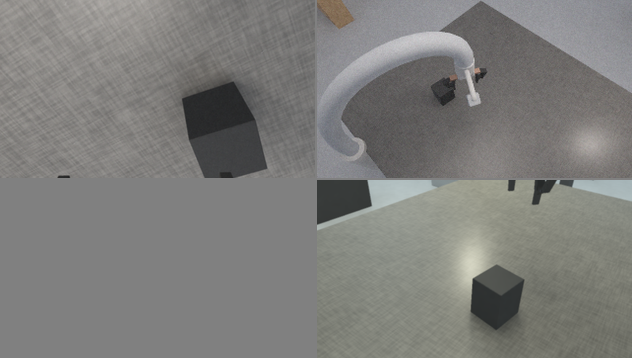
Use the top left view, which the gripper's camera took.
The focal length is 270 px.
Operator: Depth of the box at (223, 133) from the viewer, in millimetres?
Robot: About 259 mm
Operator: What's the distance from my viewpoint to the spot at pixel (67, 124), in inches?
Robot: About 13.9 in
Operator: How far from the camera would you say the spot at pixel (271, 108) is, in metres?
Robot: About 0.345 m
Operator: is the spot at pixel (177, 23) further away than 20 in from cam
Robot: No
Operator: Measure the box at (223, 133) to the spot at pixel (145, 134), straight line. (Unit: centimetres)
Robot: About 13.2 cm
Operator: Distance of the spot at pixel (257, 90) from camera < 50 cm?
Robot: Yes
